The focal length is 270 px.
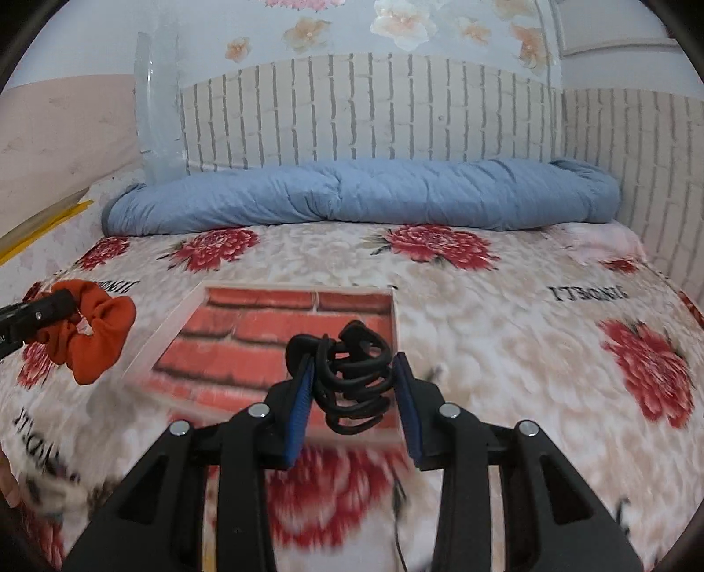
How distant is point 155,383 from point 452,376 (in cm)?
37.8

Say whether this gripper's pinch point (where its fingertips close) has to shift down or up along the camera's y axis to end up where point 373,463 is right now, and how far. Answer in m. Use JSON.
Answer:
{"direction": "down", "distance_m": 0.125}

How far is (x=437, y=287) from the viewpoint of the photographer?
44.7cm

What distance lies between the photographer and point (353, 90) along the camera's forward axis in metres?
0.89

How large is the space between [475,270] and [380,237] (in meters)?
0.25

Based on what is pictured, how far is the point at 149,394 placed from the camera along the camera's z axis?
0.741 ft

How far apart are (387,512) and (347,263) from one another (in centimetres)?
43.7

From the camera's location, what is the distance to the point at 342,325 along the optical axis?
0.38 meters

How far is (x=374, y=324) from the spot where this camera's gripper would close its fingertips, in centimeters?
25.0

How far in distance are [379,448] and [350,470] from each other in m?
0.04

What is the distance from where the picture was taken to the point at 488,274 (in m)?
0.49

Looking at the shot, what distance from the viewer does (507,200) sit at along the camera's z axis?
660 mm

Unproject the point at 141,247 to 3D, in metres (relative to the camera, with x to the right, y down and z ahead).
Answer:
(-0.729, -0.143, 0.716)

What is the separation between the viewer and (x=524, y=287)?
17.51 inches

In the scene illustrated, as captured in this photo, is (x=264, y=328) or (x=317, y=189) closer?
(x=264, y=328)

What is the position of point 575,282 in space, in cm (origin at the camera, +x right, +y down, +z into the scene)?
(49.9, -1.4, 45.7)

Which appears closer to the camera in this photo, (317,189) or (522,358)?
(522,358)

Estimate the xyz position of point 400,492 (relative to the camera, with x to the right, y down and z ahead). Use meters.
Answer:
(0.041, 0.178, 0.186)

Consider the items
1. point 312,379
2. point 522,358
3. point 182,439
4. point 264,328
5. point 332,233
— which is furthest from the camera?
point 332,233

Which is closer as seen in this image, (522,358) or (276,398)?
(276,398)

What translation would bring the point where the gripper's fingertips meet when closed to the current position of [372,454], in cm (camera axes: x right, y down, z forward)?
(1.8, 11.9, 9.1)

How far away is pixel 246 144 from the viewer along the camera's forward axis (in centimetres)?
101.5

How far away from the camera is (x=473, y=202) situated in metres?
0.68

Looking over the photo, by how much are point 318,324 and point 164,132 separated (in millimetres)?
1329

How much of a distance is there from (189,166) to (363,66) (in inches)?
36.46

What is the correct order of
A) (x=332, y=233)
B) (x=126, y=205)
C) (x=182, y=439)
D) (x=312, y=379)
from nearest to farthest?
(x=182, y=439) → (x=312, y=379) → (x=332, y=233) → (x=126, y=205)

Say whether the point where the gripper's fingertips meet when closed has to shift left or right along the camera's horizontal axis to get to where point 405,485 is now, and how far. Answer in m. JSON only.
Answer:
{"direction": "right", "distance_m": 0.046}
